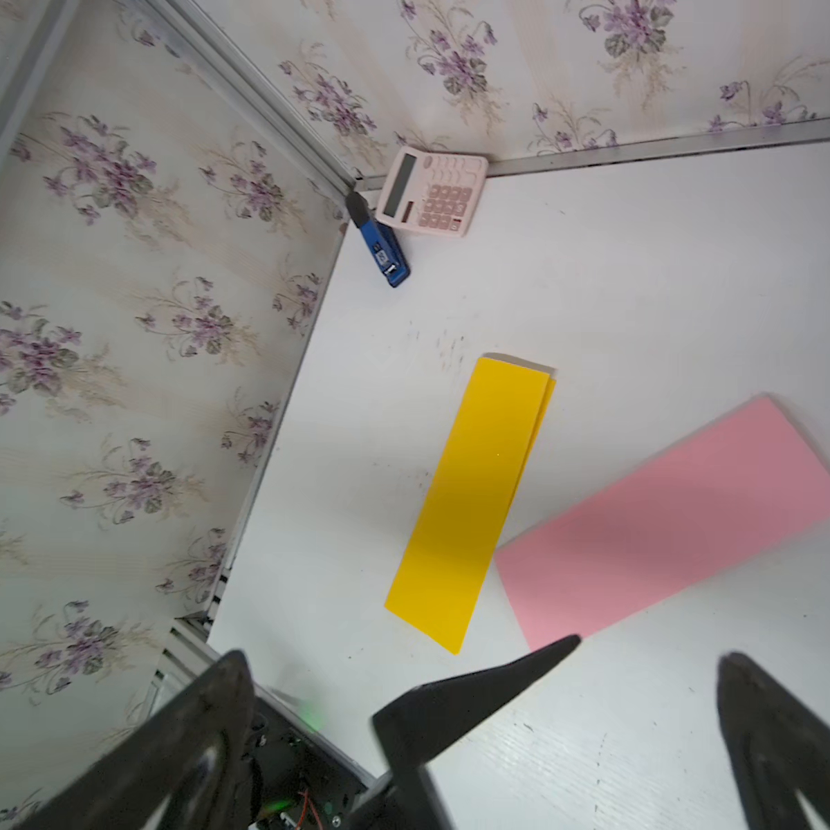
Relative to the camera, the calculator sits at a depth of 68 centimeters.
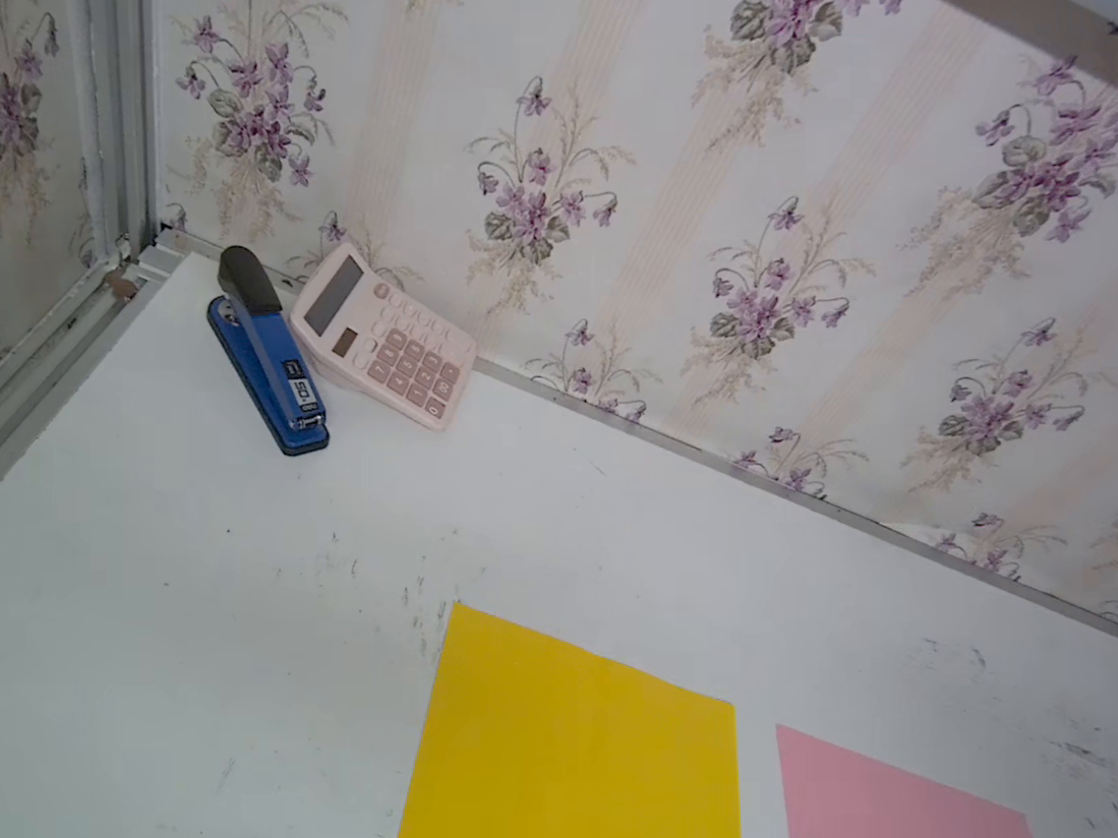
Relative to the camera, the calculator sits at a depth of 56 centimeters.
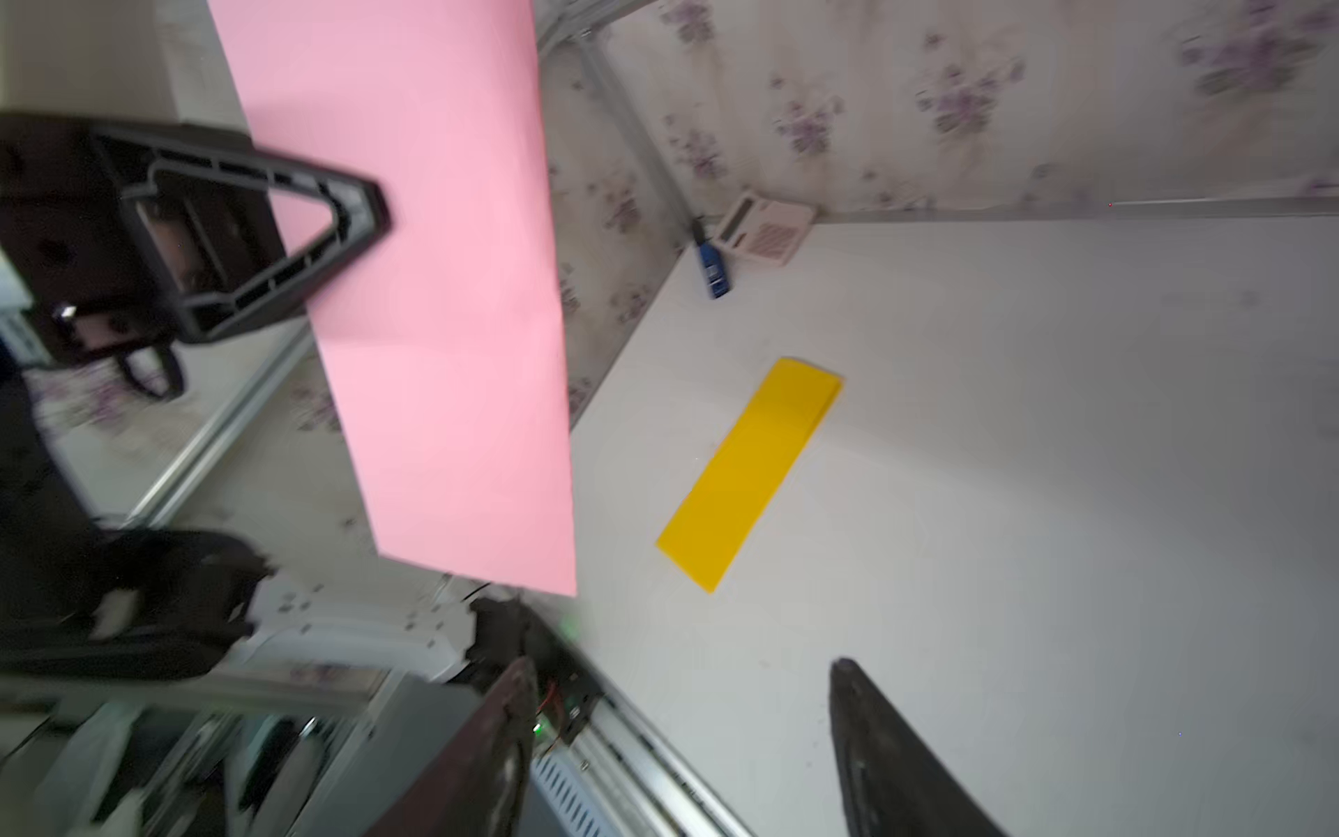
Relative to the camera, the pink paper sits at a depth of 15 centimeters.
